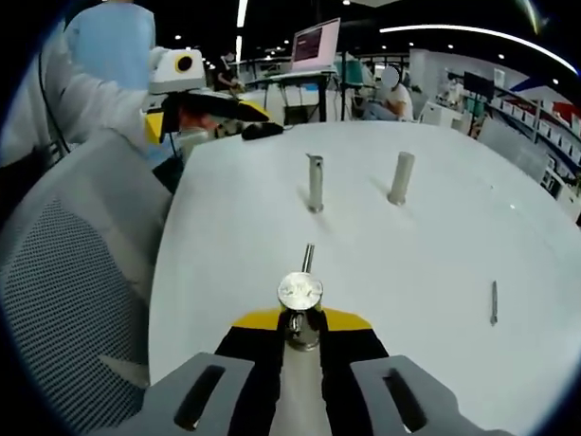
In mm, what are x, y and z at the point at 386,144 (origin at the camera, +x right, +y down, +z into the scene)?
(225, -175, 414)

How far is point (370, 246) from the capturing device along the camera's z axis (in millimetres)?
180

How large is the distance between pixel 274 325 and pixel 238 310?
0.07 metres

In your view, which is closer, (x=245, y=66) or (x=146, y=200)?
(x=146, y=200)

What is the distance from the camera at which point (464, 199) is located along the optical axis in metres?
0.23

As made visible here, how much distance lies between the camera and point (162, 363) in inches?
3.83

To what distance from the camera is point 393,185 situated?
22.4cm

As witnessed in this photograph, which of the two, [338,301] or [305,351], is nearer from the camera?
[305,351]

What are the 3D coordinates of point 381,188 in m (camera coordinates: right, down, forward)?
(0.128, -0.043, 0.261)

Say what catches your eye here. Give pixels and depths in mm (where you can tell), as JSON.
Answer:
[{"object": "cotter pin", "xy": [306, 258]}, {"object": "metal pin", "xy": [301, 293], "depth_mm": 88}, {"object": "bare pin", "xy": [399, 177], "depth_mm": 212}]

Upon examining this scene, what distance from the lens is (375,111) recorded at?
1.84 meters

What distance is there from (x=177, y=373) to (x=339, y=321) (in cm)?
7.8

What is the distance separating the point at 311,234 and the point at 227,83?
3723 millimetres

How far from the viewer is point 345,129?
513 millimetres

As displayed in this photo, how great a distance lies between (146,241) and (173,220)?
48 mm

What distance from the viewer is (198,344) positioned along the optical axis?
0.375 ft

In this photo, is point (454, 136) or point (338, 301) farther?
point (454, 136)

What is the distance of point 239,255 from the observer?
18.3 centimetres
